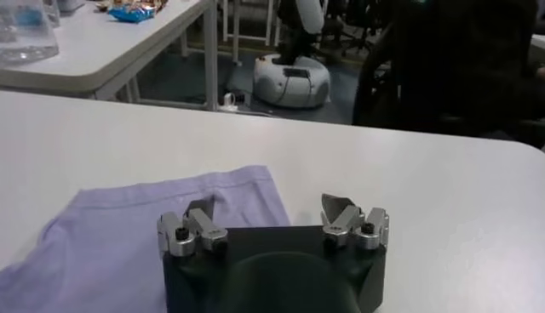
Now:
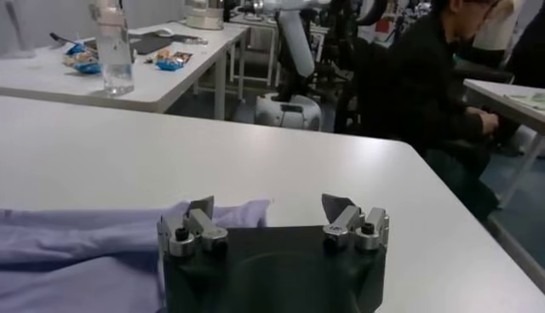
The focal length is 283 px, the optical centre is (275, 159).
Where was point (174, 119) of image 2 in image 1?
[115, 111]
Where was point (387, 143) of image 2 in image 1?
[498, 148]
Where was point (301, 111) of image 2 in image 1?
[307, 76]
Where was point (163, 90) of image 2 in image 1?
[111, 56]
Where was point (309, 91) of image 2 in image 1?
[313, 51]
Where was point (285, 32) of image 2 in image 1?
out of view
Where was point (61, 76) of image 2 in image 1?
out of view
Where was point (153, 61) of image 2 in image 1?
[107, 9]
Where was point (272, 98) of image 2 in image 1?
[273, 60]
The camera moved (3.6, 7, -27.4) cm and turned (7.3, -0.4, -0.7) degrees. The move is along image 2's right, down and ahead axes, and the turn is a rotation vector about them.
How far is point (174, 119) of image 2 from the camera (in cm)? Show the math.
In image 1: (115, 111)
Lens distortion: small
Corrected for the turn = (115, 111) rotated by (-7.3, 0.4, 0.7) degrees = (120, 146)
Parallax in x = 120 − 174 = -54 px
Pixels from centre = 120 − 275 = -155 px
Depth = (focal length × move right − pixels from centre × move ahead) / parallax = (283 × 3.6 − (-155) × (-27.4)) / (-54) = (1018.8 − 4247) / (-54) = -3228.2 / (-54) = 59.8 cm
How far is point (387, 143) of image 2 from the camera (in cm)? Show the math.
In image 1: (498, 148)
Lens distortion: small
Corrected for the turn = (498, 148) rotated by (-7.3, 0.4, 0.7) degrees = (502, 187)
Parallax in x = 502 − 387 = 115 px
Pixels from centre = 502 − 275 = 227 px
Depth = (focal length × move right − pixels from centre × move ahead) / parallax = (283 × 3.6 − 227 × (-27.4)) / 115 = (1018.8 − (-6219.8)) / 115 = 7238.6 / 115 = 62.9 cm
